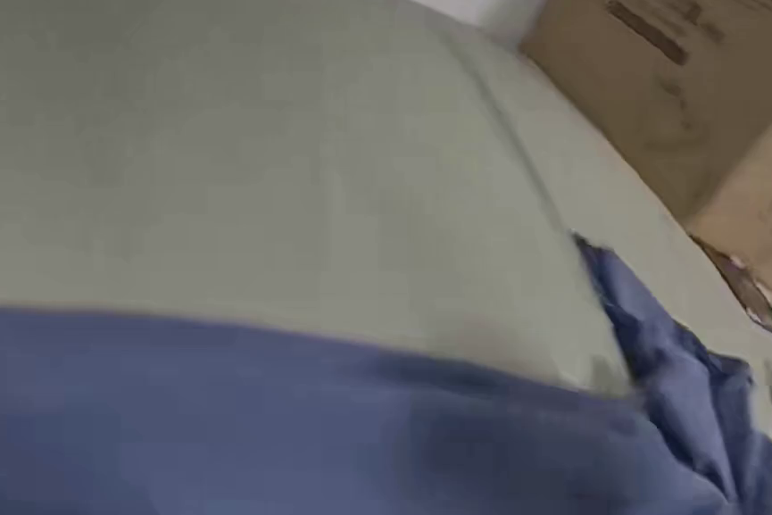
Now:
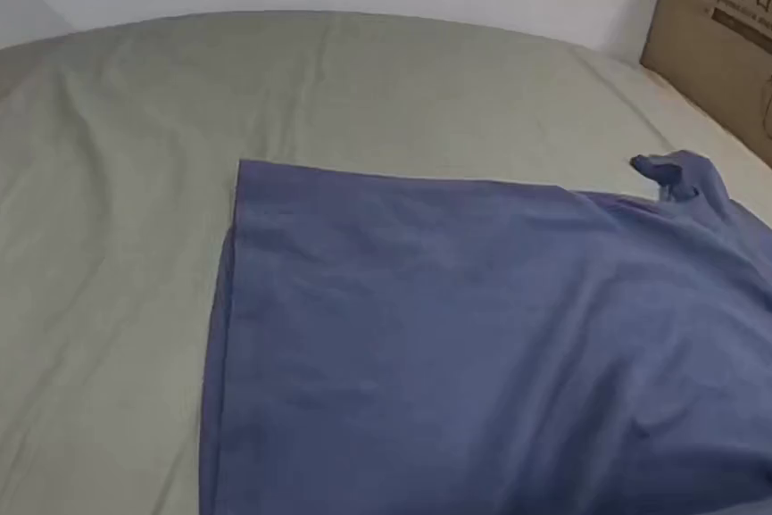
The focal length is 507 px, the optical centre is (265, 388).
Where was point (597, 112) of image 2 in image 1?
[424, 67]
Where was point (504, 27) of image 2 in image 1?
out of view
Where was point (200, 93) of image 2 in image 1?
out of view
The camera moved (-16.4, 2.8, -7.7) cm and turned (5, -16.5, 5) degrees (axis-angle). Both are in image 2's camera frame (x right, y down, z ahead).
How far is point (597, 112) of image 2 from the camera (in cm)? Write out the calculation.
In image 1: (424, 67)
Lens distortion: too large to triangulate
Depth ≈ 52.6 cm
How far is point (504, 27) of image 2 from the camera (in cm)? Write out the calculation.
In image 1: out of view, so can't triangulate
Depth ≈ 80.9 cm
